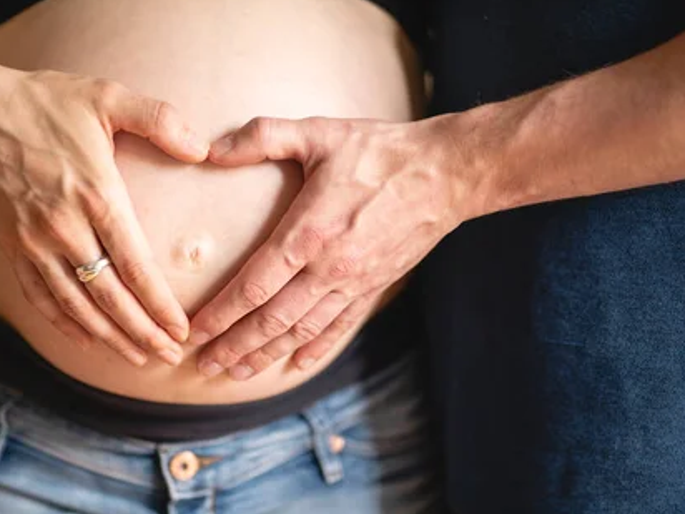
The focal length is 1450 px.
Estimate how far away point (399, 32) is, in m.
0.965
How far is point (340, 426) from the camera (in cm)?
97.1
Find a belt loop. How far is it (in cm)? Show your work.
Pixel: (325, 446)
Endpoints: (313, 406), (335, 483)
Size in the image = √((335 - 313)² + (483 - 406)²) = 80 px
Actual size ≈ 5.3 cm
Depth = focal length × actual size / size in the image = 1450 × 5.3 / 80 = 96.1 cm
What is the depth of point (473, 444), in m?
0.917
